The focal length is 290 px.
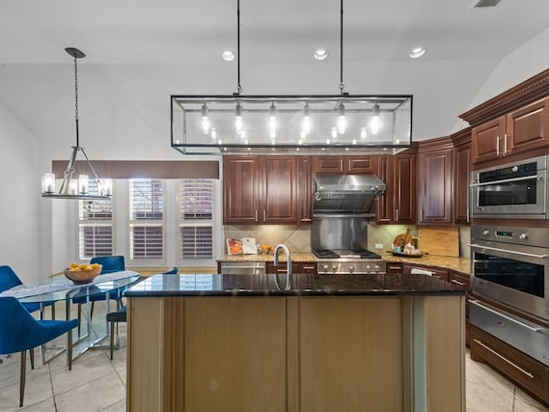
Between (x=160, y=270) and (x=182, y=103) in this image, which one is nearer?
(x=182, y=103)

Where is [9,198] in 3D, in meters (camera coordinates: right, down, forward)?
(-3.66, -0.11, 4.02)

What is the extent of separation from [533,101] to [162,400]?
332 cm

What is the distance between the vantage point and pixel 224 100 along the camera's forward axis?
1.90 meters

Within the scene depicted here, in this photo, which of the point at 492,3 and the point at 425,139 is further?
the point at 425,139

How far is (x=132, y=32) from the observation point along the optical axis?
2.49m

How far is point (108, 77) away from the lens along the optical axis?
3.54 m

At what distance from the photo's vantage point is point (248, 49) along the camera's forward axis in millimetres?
2823

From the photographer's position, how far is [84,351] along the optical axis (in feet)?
9.97

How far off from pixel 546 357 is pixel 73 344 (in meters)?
4.37

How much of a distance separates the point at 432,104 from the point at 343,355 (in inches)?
131

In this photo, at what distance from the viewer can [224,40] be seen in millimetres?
2646

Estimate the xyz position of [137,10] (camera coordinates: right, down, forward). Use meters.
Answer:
(-1.04, -1.49, 2.20)

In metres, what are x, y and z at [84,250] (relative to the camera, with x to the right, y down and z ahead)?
(-3.26, 0.76, 4.98)

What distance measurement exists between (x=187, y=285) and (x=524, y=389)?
285cm

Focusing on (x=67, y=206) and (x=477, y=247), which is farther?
(x=67, y=206)

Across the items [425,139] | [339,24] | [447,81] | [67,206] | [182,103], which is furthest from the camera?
[67,206]

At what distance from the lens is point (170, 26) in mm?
2418

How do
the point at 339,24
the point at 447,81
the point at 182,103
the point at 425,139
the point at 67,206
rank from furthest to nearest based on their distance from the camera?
the point at 67,206
the point at 425,139
the point at 447,81
the point at 339,24
the point at 182,103

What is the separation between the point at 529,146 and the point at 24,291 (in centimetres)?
451

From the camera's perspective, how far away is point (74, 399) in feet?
7.64

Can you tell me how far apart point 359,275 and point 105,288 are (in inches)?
94.0

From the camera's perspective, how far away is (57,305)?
4557mm
